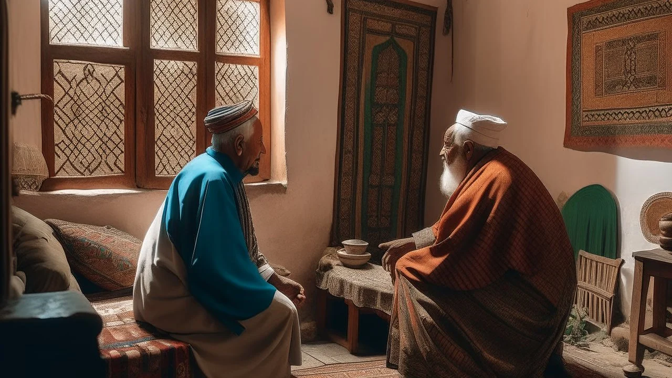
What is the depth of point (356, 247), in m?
4.309
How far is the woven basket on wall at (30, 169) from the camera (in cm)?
333.0
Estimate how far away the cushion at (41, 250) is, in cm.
248.4
